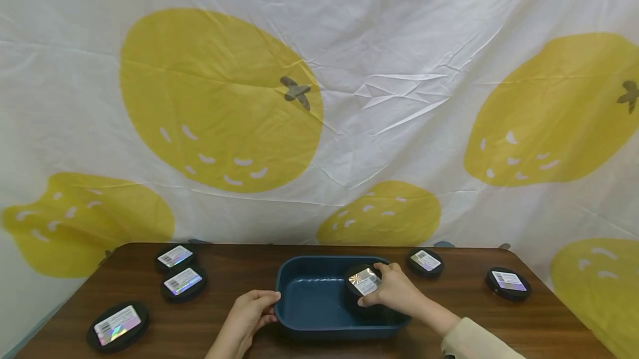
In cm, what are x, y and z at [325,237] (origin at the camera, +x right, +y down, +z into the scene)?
(0.5, 15.5, 63.1)

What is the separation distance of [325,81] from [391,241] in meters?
0.465

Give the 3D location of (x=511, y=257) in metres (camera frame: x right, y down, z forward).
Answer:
(0.485, 0.219, 0.662)

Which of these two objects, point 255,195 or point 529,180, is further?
point 529,180

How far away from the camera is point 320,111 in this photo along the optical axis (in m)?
0.418

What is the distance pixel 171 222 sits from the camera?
56.7 centimetres

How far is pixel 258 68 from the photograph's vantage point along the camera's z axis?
36.6 centimetres

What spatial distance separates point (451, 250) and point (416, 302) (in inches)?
13.58

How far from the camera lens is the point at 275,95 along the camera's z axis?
395 mm

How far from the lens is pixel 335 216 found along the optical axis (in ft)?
1.869

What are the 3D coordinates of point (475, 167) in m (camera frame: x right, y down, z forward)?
(0.319, -0.030, 0.540)

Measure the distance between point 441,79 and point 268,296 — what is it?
1.556ft

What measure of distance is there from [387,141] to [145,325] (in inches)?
21.31

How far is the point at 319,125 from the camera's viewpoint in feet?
1.431

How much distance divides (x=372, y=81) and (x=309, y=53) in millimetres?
112

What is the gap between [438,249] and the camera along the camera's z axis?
2.183ft

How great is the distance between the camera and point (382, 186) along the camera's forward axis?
528 mm

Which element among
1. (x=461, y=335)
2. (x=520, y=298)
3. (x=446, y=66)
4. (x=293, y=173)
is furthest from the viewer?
(x=520, y=298)

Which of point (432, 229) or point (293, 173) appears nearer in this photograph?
point (293, 173)

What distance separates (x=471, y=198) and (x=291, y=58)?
49.5 centimetres

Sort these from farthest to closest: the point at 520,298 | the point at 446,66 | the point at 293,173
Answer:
1. the point at 520,298
2. the point at 293,173
3. the point at 446,66

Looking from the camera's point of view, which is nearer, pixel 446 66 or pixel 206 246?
pixel 446 66

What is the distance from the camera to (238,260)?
0.607m
